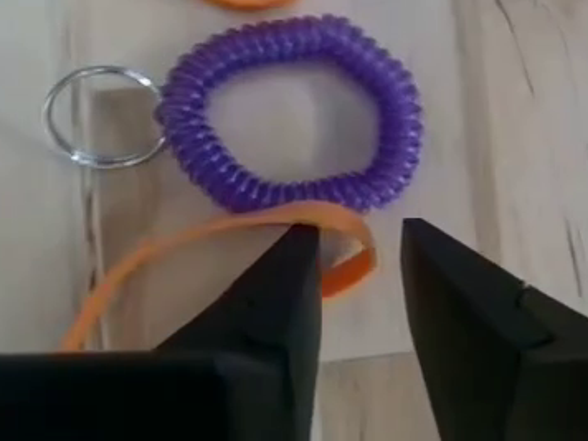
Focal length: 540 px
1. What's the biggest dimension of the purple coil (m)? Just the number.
0.057
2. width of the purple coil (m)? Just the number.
0.039
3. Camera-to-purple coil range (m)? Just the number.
0.116
